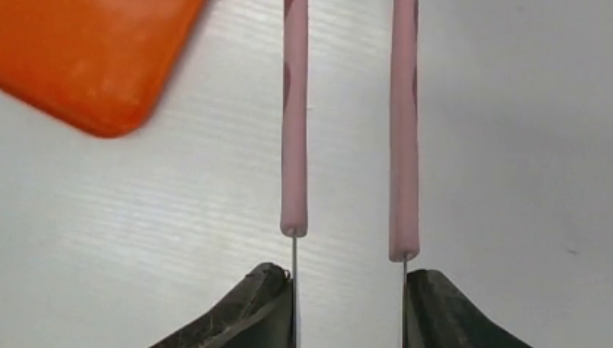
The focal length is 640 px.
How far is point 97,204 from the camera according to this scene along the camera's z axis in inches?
13.73

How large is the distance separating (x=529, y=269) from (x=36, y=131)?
0.27m

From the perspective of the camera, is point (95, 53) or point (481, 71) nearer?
point (481, 71)

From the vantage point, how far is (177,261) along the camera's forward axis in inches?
13.71

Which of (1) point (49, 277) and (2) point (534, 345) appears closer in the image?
(2) point (534, 345)

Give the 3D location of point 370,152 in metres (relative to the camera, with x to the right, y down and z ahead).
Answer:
(0.034, -0.011, 0.327)

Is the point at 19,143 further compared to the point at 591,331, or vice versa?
the point at 19,143

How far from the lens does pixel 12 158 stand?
0.35 metres

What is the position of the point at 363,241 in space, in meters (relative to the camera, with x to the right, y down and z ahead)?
(0.030, 0.036, 0.334)

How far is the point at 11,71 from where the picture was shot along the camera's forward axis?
1.118 feet

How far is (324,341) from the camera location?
0.34m

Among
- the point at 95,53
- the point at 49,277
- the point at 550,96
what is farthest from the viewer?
the point at 49,277

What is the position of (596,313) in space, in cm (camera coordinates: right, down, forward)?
(15.4, 7.4, 32.4)

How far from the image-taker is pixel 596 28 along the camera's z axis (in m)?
0.30

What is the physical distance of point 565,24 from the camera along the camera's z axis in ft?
1.00

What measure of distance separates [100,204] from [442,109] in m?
0.19

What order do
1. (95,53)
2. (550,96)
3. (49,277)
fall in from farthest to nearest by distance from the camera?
(49,277)
(95,53)
(550,96)

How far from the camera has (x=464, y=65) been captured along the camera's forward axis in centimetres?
31.5

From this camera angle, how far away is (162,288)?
352 millimetres

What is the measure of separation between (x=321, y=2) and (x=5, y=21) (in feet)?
0.53

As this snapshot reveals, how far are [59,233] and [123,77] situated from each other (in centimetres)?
9.3

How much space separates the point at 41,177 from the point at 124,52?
0.269 feet

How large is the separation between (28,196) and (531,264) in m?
0.27
